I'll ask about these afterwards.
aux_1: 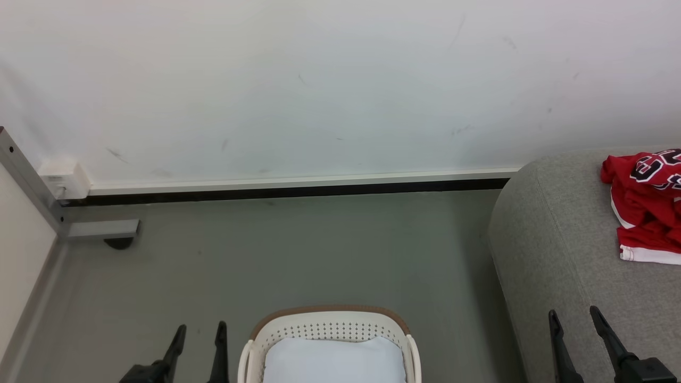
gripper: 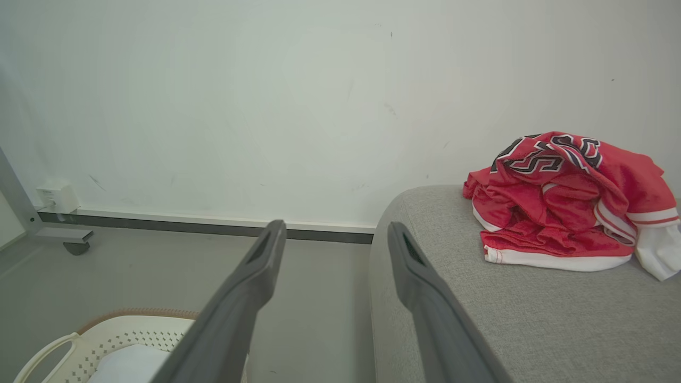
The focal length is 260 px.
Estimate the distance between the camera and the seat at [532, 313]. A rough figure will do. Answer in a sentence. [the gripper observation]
The distance from the camera to the seat at [532, 313] comes out to 238 mm.
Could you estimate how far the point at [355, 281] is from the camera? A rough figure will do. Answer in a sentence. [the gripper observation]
The estimated depth of the point at [355, 281] from the camera is 732 mm.
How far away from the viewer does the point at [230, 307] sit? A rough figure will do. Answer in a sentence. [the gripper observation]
Looking through the camera, the point at [230, 307] is about 69 mm away.
